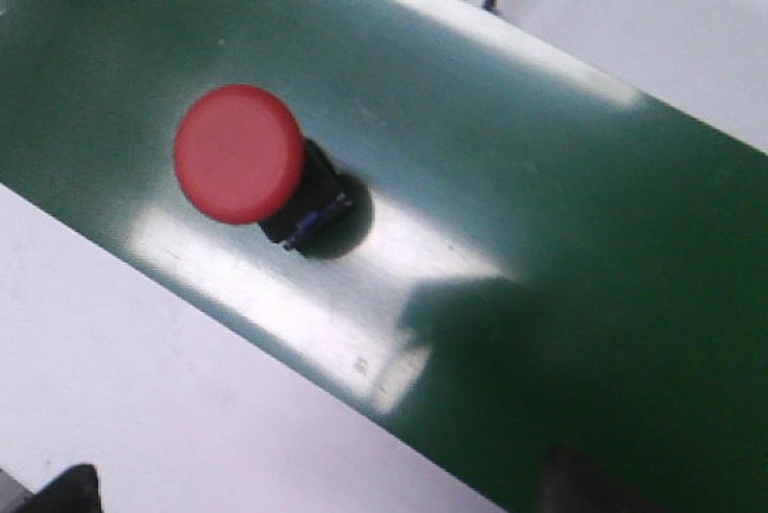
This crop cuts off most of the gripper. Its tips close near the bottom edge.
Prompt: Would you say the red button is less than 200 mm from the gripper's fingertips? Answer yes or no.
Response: Yes

